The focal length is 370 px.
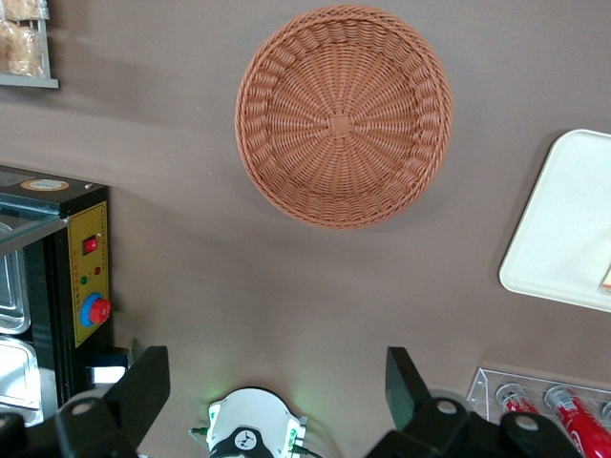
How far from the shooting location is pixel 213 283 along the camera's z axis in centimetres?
66.6

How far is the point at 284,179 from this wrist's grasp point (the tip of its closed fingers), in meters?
0.425

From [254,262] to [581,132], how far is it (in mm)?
535

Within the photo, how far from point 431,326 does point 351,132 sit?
36.9 centimetres

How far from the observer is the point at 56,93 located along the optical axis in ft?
1.878

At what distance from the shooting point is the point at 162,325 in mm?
707

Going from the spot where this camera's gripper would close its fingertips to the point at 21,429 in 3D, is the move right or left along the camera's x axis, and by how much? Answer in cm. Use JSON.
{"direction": "left", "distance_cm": 6.6}

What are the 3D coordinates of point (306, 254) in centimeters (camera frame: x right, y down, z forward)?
(-0.2, 3.4, 63.0)

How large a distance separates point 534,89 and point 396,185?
22.9cm

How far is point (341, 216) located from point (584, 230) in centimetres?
38.3

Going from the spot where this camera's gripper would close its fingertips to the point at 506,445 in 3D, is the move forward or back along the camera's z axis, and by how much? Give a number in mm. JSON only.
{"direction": "back", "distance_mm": 69}

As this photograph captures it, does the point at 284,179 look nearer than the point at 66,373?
Yes

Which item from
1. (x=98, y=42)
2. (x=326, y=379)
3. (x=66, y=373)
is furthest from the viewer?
(x=326, y=379)

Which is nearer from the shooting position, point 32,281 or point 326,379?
point 32,281

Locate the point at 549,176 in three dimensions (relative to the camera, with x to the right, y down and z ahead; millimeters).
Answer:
(361, -87, 550)

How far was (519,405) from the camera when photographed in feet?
2.157

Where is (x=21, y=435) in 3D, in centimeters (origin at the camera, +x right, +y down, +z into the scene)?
(-7.6, 5.4, 9.9)

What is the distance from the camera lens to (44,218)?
19.82 inches

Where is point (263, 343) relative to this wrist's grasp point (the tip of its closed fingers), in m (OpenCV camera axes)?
(-0.071, 0.156, 0.538)

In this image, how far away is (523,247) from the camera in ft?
1.942

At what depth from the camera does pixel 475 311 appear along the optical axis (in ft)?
2.096

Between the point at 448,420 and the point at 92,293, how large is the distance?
658 millimetres

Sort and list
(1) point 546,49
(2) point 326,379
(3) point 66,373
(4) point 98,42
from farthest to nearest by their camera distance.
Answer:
(2) point 326,379 > (3) point 66,373 > (4) point 98,42 > (1) point 546,49

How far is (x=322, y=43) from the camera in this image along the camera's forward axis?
0.498 meters

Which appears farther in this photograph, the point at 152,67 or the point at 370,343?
the point at 370,343

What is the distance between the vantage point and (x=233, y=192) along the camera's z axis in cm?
60.3

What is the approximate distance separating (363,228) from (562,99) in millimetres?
334
